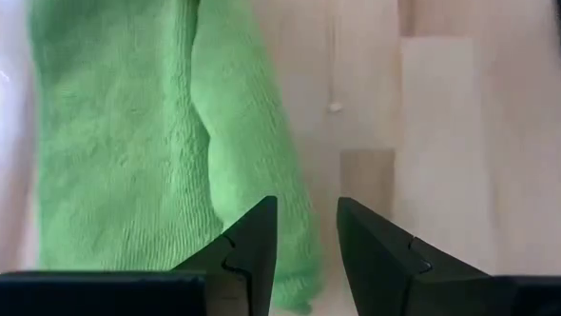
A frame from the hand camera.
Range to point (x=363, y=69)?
14.9 centimetres.

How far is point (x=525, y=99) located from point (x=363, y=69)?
7.5 centimetres.

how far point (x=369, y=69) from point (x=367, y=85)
0.8 centimetres.

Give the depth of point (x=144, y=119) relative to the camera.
15.6 centimetres.

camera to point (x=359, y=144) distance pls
14.7 centimetres.

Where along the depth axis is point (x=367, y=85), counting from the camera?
14.8 centimetres.

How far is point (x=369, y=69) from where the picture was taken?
14.9 centimetres.

